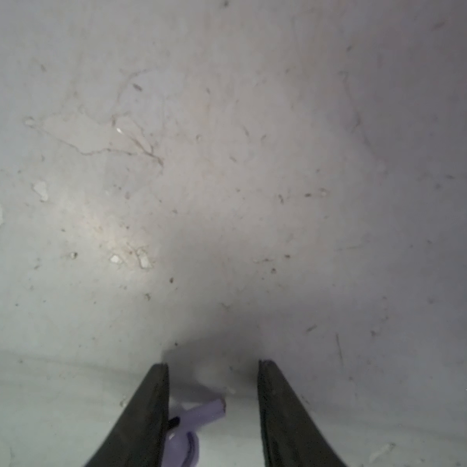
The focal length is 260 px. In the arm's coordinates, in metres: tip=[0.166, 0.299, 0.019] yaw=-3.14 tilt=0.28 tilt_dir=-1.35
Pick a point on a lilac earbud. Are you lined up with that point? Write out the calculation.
Lilac earbud: at (196, 416)
Going straight down, the gripper lands at: (208, 368)
Gap right in the picture ≈ -0.004 m
Gap up in the picture ≈ -0.018 m
Picture right, in the arm's axes = (cos(yaw), sin(yaw)) = (cos(-3.14), sin(-3.14)) = (-1.000, -0.002)
Picture up, in the arm's axes = (-sin(yaw), cos(yaw)) = (0.002, -1.000)
Move = gap right × picture right + gap up × picture up = -0.004 × (-1.000, -0.002) + (-0.018) × (0.002, -1.000) = (0.004, 0.018) m
Goal = tip + move = (0.166, 0.299) + (0.004, 0.018) = (0.170, 0.317) m
Distance to move = √(0.004² + 0.018²) = 0.018 m
Lined up (within 0.02 m)? 0.018 < 0.02, so yes
